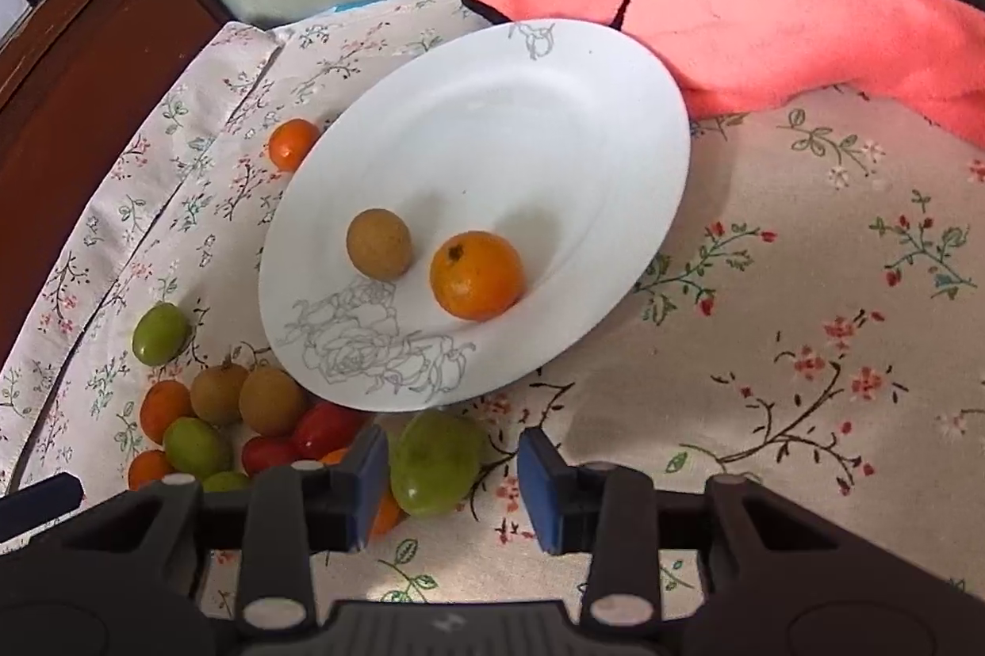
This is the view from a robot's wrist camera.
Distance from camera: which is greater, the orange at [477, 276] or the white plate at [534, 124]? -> the white plate
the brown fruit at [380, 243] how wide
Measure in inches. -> approximately 1.1 in
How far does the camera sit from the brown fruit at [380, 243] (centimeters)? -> approximately 23.1 cm
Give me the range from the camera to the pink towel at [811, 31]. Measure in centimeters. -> approximately 17.1 cm
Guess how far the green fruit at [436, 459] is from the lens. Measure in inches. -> approximately 6.8 in
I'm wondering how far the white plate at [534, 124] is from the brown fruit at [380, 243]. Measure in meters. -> approximately 0.086 m
